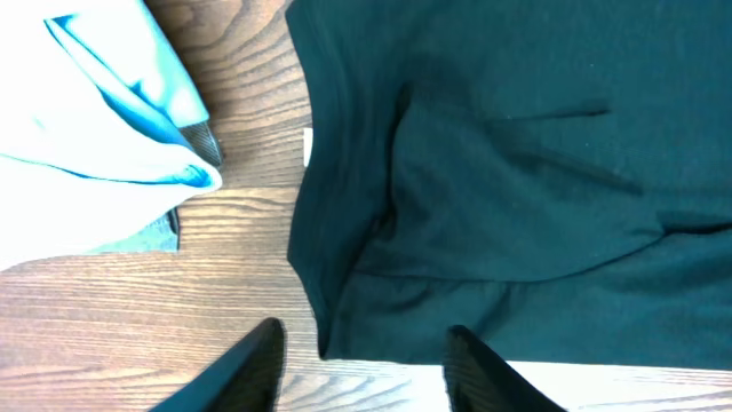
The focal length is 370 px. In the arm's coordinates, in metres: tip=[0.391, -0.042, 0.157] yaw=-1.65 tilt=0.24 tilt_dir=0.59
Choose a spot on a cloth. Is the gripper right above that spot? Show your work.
Cloth: pixel (103, 166)
Spot straight below the gripper: (401, 195)
Error right in the picture ≈ -0.129 m
Error up in the picture ≈ 0.030 m
Picture right, in the arm's axes = (cos(yaw), sin(yaw)) = (cos(-1.65), sin(-1.65)) = (-0.079, -0.997)
Picture up, in the arm's axes = (-sin(yaw), cos(yaw)) = (0.997, -0.079)
Move = error right · picture right + error up · picture up = -0.129 · (-0.079, -0.997) + 0.030 · (0.997, -0.079) = (0.040, 0.126) m
Target = tip + move = (0.391, -0.042) + (0.040, 0.126) = (0.431, 0.084) m
Length of the move = √(0.040² + 0.126²) = 0.132 m
Lined up (within 0.02 m)? 0.132 ≥ 0.02, so no
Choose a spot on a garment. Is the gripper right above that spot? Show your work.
Garment: pixel (515, 210)
Spot straight below the gripper: (401, 195)
Error right in the picture ≈ 0.074 m
Error up in the picture ≈ -0.006 m
Picture right, in the arm's axes = (cos(yaw), sin(yaw)) = (cos(-1.65), sin(-1.65)) = (-0.079, -0.997)
Picture up, in the arm's axes = (-sin(yaw), cos(yaw)) = (0.997, -0.079)
Move = error right · picture right + error up · picture up = 0.074 · (-0.079, -0.997) + (-0.006) · (0.997, -0.079) = (-0.012, -0.073) m
Target = tip + move = (0.391, -0.042) + (-0.012, -0.073) = (0.379, -0.115) m
Length of the move = √((-0.012)² + (-0.073)²) = 0.074 m
Lined up (within 0.02 m)? 0.074 ≥ 0.02, so no
